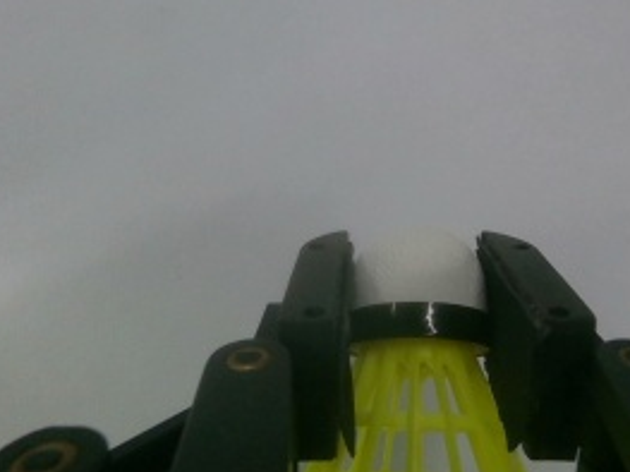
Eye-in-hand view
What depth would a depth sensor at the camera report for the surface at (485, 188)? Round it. 0.16 m
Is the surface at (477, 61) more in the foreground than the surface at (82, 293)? no
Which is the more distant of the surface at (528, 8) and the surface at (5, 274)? the surface at (528, 8)
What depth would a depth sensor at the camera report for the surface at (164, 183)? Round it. 0.15 m
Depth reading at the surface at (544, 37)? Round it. 0.18 m
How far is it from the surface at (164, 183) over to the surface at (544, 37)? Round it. 0.14 m
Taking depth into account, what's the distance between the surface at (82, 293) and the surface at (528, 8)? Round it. 0.18 m
